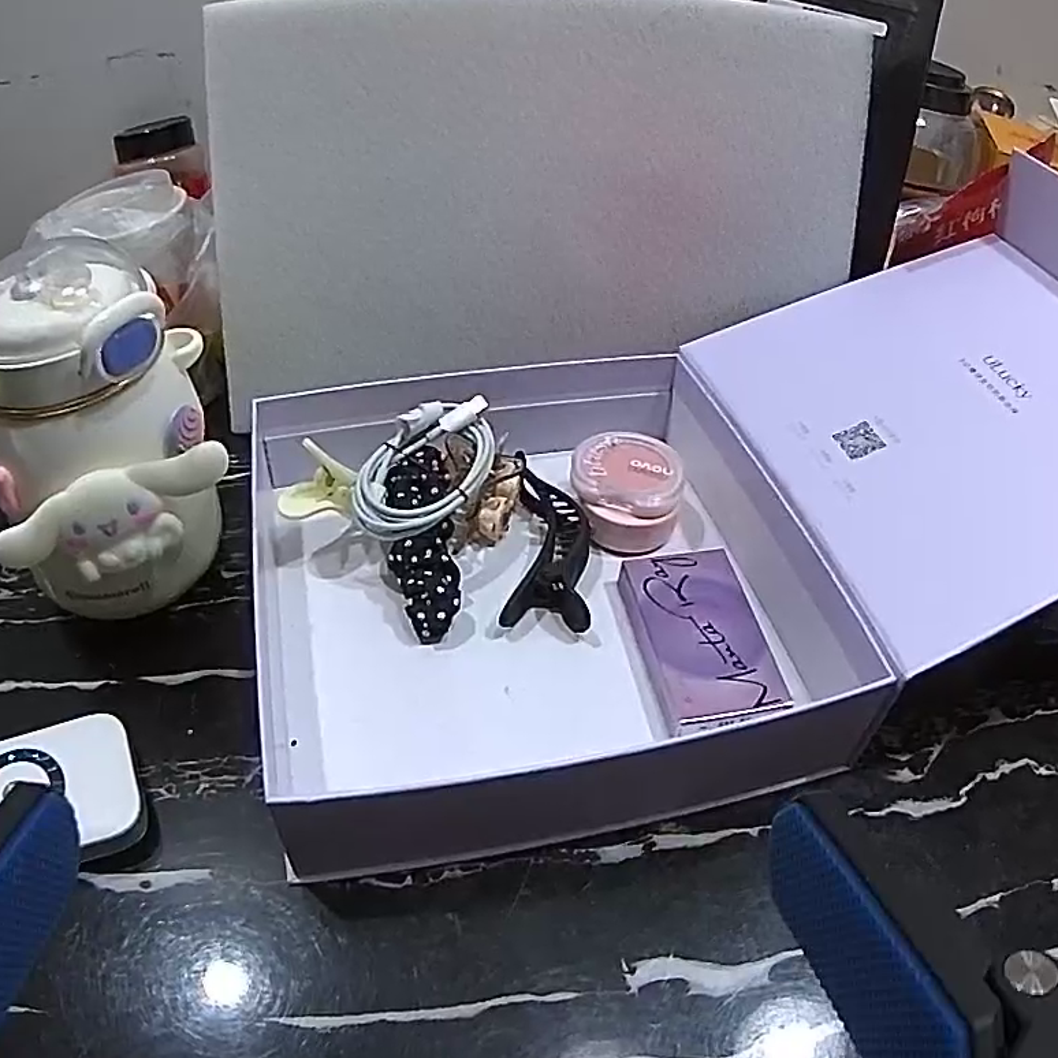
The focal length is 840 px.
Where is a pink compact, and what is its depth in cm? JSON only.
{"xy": [628, 480], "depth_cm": 38.0}
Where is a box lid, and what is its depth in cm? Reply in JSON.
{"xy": [993, 418], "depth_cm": 30.6}
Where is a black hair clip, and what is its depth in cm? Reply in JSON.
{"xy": [552, 578], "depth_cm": 35.2}
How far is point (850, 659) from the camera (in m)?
0.289
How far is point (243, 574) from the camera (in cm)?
39.4
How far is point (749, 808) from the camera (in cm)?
29.3
